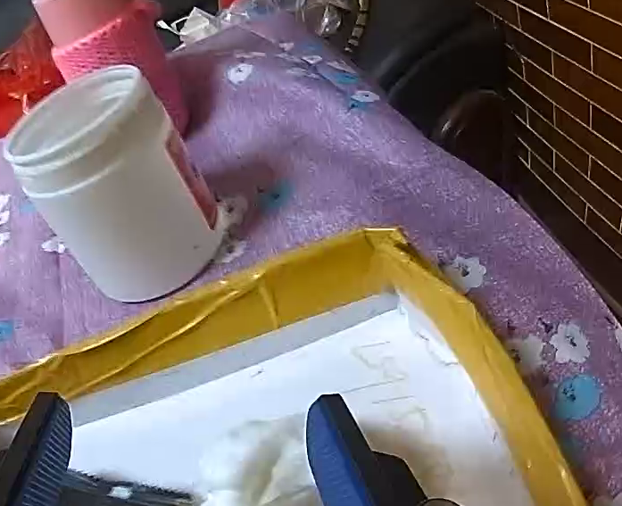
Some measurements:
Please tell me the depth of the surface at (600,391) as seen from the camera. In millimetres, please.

183 millimetres.

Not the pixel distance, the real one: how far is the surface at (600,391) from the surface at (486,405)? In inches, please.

1.9 inches.

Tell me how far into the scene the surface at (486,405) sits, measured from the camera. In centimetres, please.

18.5 centimetres.

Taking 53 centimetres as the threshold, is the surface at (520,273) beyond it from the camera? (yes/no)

No.

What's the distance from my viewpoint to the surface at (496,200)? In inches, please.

10.6 inches.

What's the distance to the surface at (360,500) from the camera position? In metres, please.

0.085 metres.

